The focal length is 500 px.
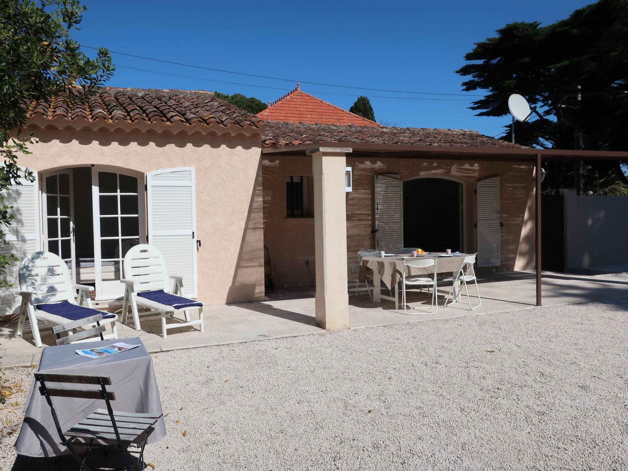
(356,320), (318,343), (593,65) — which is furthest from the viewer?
(593,65)

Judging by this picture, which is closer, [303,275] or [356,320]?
[356,320]

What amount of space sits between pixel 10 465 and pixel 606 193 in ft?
66.3

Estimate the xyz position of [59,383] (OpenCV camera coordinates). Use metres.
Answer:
(-1.49, 0.87, 2.96)

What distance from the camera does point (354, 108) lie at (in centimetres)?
3070

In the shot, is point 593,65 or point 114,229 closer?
point 114,229

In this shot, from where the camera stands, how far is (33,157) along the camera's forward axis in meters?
6.96

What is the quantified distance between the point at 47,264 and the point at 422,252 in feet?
17.6

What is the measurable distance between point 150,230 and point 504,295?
588cm

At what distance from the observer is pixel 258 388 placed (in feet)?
14.2

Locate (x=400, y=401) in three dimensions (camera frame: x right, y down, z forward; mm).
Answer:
(681, 1307, 3979)

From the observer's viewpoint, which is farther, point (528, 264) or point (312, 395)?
point (528, 264)

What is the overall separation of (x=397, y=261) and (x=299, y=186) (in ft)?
11.6

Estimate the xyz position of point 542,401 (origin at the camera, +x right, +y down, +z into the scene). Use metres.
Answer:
(1.78, 1.29, 3.91)

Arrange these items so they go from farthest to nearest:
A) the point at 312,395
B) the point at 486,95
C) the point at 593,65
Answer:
1. the point at 486,95
2. the point at 593,65
3. the point at 312,395

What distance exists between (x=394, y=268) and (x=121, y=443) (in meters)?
5.29

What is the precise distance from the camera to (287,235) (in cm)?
975

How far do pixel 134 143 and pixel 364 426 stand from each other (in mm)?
5640

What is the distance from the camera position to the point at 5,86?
12.4 feet

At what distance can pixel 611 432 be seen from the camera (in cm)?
333

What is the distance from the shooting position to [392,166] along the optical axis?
34.4 feet

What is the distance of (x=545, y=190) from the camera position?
16969 mm

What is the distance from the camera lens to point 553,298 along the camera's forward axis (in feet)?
27.1
